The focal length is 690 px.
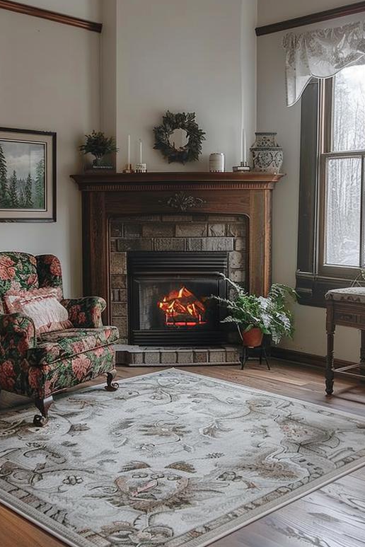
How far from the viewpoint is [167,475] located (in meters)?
3.40

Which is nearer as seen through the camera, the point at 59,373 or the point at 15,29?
the point at 59,373

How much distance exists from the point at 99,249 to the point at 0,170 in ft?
3.48

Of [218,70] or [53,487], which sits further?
[218,70]

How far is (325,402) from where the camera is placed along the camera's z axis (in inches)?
185

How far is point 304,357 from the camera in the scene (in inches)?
231

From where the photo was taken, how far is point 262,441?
12.7ft

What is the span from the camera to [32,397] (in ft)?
14.0

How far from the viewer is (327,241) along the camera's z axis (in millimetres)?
5687

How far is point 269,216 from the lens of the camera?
591 cm

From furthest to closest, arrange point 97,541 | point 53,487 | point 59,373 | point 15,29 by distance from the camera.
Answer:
point 15,29
point 59,373
point 53,487
point 97,541

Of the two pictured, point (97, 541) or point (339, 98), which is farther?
point (339, 98)

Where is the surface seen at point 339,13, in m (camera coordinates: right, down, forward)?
(1.23, -2.03, 5.39)

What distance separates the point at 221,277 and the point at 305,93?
5.57 ft

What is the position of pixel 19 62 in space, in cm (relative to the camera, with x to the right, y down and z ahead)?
(-130, -168, 549)

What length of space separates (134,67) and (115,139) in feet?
2.04

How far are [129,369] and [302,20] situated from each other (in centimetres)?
320

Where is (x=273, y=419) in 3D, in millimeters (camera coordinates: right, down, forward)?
(569, 913, 4275)

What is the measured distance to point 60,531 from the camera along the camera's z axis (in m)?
2.82

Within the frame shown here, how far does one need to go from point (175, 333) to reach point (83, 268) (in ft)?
3.25

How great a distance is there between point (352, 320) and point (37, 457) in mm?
2305

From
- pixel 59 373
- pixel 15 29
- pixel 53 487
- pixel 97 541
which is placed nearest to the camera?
pixel 97 541

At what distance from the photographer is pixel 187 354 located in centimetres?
575
